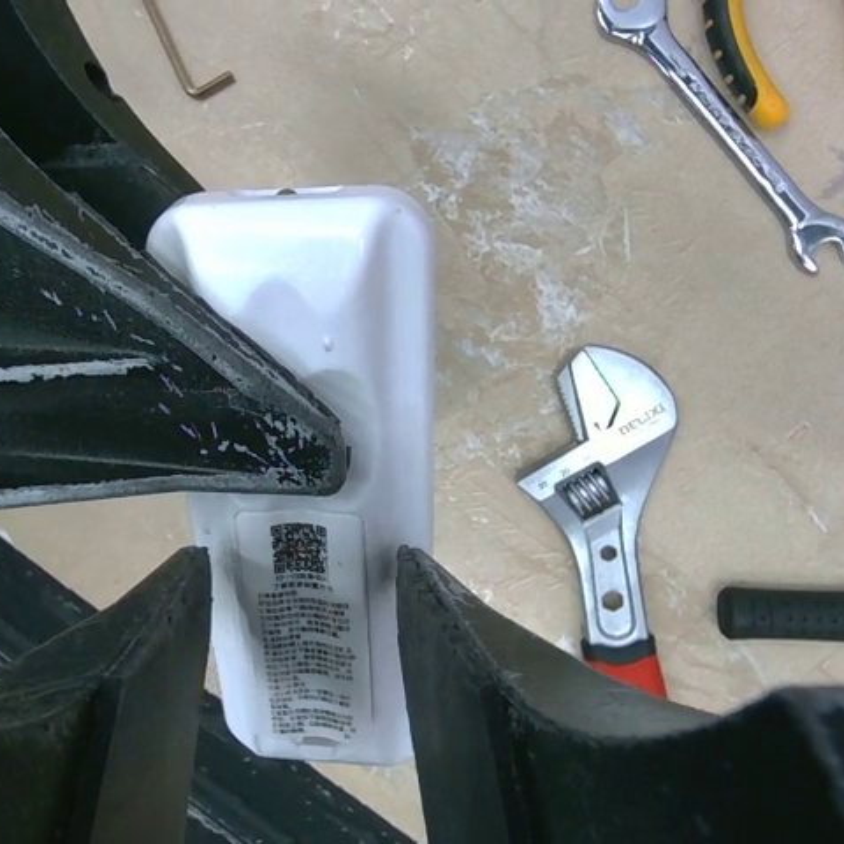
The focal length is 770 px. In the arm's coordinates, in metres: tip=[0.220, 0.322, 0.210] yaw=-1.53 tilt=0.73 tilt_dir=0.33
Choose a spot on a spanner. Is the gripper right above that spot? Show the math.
Spanner: at (709, 104)
Where the gripper would land: (301, 567)
Offset right in the image ≈ 0.109 m
Offset up in the image ≈ 0.133 m
Image right, in the arm's axes = (cos(yaw), sin(yaw)) = (cos(-1.53), sin(-1.53)) = (0.041, -0.999)
Image up, in the arm's axes = (-sin(yaw), cos(yaw)) = (0.999, 0.041)
Move = offset right · image right + offset up · image up = 0.109 · (0.041, -0.999) + 0.133 · (0.999, 0.041) = (0.137, -0.103) m
Target = tip + move = (0.220, 0.322) + (0.137, -0.103) = (0.357, 0.219) m
Length of the move = √(0.137² + (-0.103)²) = 0.171 m
Lined up (within 0.02 m)? 0.171 ≥ 0.02, so no
